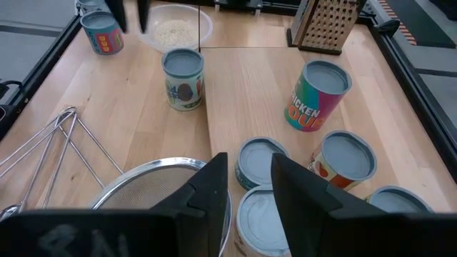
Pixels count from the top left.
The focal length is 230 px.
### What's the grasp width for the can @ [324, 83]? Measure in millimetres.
61

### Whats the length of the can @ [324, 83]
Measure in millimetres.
102

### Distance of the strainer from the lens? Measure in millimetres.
304

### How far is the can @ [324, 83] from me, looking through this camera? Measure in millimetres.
308

